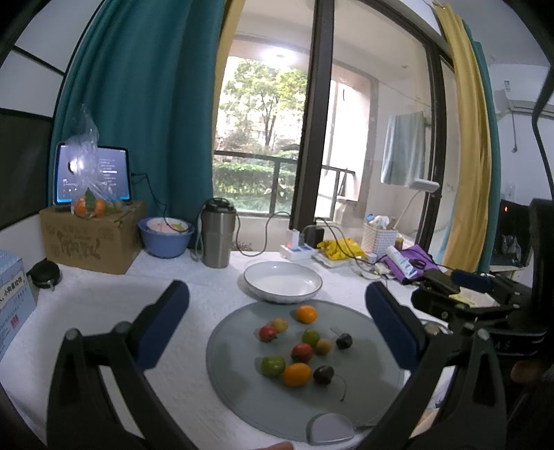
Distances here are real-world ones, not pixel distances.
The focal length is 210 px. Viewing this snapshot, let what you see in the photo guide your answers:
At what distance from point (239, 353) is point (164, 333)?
238 mm

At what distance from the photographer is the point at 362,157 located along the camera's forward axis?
0.894 m

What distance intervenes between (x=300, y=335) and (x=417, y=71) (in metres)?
1.491

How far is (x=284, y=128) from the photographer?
747mm

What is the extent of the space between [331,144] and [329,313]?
0.671m

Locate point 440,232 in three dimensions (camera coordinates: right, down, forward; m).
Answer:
(1.144, 0.062, 1.136)

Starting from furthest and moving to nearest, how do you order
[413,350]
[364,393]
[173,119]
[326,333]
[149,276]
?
[173,119]
[149,276]
[326,333]
[364,393]
[413,350]

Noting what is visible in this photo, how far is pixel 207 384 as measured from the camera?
0.202 m

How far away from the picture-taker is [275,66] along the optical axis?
65.1 centimetres

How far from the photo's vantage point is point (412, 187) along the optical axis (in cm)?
58.3

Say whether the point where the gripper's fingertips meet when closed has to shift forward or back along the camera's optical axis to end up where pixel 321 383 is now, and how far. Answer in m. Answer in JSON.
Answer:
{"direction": "forward", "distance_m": 0.082}

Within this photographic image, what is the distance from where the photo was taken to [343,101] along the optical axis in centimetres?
75.9

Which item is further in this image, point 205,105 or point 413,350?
point 205,105

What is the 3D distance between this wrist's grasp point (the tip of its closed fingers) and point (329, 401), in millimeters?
211

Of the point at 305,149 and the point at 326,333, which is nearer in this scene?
the point at 326,333

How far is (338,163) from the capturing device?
2.828ft

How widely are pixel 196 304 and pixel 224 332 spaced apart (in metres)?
0.091

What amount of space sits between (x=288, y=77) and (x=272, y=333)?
0.828m

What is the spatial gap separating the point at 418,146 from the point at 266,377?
129.0 cm

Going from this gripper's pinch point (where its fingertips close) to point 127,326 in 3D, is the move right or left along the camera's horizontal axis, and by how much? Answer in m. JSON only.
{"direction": "left", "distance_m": 0.059}

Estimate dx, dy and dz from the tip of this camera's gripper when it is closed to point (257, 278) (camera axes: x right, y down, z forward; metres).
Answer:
(-0.043, 0.096, 0.360)

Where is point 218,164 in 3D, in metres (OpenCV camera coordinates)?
(-0.204, -0.210, 0.730)

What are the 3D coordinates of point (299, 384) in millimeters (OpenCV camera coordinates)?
(30, 203, 208)

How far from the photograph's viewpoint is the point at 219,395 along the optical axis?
0.187 m

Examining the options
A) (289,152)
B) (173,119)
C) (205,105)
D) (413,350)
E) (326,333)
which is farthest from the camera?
(289,152)

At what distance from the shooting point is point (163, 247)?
1.597 ft

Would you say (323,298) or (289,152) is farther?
(289,152)
